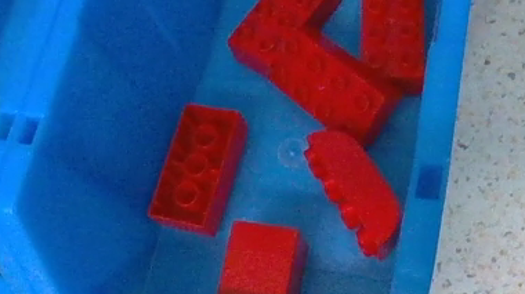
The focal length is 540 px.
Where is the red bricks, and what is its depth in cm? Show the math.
Position in the image: (196, 166)
Edges: (180, 228), (221, 110)
Span in the image = sqrt((221 - 180)^2 + (228 - 110)^2) = 125 px
True span: about 6.6 cm
Depth = focal length * true span / span in the image = 540 * 6.6 / 125 = 28.5 cm
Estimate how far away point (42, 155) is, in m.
0.20
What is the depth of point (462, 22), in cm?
17.3
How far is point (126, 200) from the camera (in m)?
0.26
